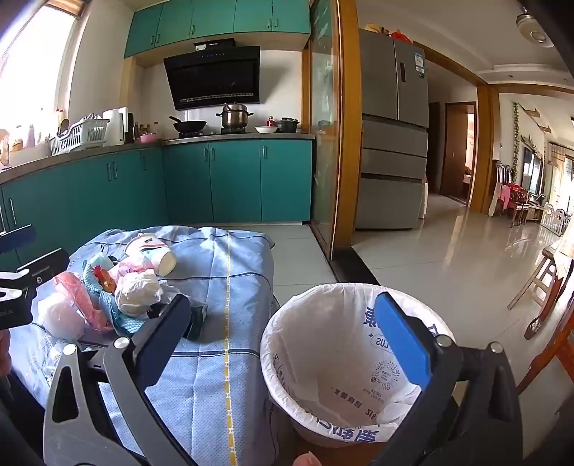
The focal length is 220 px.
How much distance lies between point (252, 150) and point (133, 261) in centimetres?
154.4

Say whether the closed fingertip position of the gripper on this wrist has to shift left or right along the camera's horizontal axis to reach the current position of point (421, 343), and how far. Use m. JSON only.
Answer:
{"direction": "right", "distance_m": 0.051}

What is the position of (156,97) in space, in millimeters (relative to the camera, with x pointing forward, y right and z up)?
(1753, -1371, 1457)

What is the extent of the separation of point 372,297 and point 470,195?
4245 mm

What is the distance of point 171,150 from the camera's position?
1.575 metres

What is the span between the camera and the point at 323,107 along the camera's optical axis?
4.691 ft

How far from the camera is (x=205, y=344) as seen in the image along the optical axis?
233 millimetres

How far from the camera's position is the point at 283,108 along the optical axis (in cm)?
199.6

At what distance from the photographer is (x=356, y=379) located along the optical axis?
1.180ft

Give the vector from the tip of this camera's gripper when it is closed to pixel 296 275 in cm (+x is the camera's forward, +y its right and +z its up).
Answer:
(111.9, 6.6, -20.8)

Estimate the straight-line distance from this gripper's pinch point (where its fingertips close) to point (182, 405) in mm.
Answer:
170

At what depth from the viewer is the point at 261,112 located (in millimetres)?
1987

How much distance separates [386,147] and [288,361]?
1.757 metres

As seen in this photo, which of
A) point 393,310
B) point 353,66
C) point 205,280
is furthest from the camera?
point 353,66

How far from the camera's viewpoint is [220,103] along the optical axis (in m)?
1.851

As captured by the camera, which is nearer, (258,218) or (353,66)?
(353,66)

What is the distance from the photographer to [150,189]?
1.418m

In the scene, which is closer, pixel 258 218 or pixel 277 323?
pixel 277 323

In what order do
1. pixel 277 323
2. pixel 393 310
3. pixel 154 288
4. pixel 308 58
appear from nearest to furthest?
pixel 393 310 → pixel 154 288 → pixel 277 323 → pixel 308 58

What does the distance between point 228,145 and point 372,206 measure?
128.3 cm

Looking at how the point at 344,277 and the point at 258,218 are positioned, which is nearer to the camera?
the point at 344,277

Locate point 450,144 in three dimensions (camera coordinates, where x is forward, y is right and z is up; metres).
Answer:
(3.287, 3.391, 1.803)

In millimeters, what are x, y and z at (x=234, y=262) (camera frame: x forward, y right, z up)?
(414, -96, -57)

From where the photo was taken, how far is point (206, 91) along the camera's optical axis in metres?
1.720

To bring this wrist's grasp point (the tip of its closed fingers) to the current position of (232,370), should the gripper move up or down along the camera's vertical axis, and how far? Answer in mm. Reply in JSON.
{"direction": "down", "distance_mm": 114}

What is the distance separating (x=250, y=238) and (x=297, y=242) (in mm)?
1135

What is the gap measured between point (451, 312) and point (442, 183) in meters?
3.825
